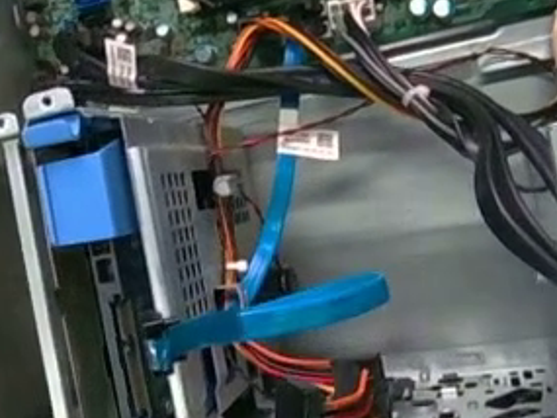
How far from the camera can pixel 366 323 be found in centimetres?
38.1

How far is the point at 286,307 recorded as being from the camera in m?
0.202

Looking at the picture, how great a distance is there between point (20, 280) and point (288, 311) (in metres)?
0.182

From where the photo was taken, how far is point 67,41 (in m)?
0.324

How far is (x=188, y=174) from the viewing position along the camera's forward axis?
0.289 meters

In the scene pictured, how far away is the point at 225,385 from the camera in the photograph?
0.962 ft

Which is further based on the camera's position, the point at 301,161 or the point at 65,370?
the point at 301,161

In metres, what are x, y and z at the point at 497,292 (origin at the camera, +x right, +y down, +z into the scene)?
(0.097, 0.037, 0.365)

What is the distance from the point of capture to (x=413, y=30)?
13.75 inches

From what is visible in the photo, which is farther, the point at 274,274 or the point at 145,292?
the point at 274,274

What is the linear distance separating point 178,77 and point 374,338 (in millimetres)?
162

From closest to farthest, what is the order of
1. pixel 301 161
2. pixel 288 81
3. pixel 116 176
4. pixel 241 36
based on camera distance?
pixel 116 176 < pixel 288 81 < pixel 241 36 < pixel 301 161

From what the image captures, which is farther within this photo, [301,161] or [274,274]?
[301,161]

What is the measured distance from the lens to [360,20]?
31.6 cm

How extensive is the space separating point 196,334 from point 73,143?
0.268 ft

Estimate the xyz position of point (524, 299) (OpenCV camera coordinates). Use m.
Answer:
(0.108, 0.040, 0.362)

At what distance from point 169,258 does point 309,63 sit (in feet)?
0.351

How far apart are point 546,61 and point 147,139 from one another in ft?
0.589

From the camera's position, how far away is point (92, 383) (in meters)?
0.243

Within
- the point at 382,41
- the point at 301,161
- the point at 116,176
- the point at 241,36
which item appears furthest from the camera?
the point at 301,161

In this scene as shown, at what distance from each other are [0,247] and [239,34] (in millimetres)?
140

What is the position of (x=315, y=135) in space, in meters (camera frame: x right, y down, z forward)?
(0.014, -0.030, 0.317)

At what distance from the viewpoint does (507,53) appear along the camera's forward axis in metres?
0.344
